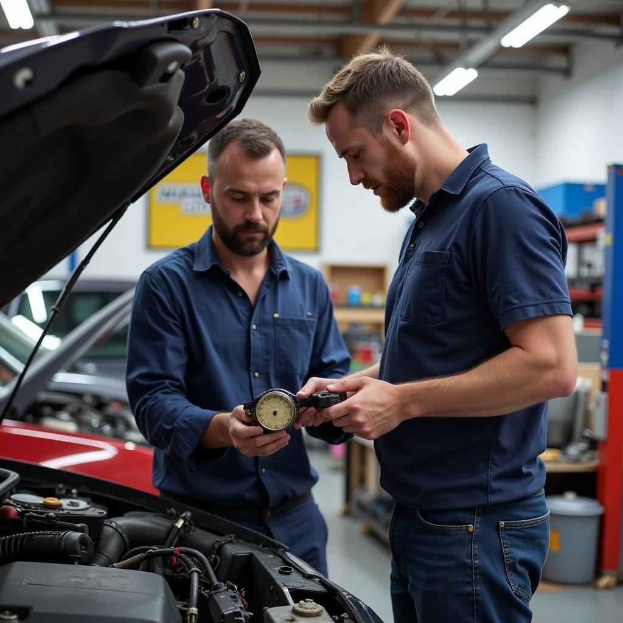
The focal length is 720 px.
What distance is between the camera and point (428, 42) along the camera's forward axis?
9.52 meters

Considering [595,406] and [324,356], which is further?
[595,406]

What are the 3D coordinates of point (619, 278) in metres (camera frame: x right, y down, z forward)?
(1.83, -0.19, 4.30)

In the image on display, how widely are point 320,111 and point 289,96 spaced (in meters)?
9.03

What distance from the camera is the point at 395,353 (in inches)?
60.5

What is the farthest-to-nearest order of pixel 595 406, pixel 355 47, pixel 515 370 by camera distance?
pixel 355 47 → pixel 595 406 → pixel 515 370

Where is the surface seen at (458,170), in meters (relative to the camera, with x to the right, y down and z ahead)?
(0.31, -0.30, 1.54)

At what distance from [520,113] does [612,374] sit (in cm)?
728

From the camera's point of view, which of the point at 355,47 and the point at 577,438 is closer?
the point at 577,438

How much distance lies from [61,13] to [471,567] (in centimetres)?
823

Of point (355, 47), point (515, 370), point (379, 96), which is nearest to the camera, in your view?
point (515, 370)

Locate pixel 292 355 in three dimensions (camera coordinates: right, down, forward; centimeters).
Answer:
(-5, 12, 197)

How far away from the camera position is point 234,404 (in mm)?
1865

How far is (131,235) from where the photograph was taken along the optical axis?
10016 mm

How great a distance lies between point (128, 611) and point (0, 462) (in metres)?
0.93

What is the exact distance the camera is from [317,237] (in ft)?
33.5

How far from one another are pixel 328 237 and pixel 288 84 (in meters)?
2.26

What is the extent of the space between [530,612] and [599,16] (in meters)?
8.77

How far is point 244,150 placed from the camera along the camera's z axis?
1.91 meters

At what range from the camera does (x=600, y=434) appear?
13.9ft

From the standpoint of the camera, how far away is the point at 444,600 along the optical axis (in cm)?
140

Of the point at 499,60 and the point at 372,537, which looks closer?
the point at 372,537

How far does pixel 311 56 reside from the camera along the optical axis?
9891 mm
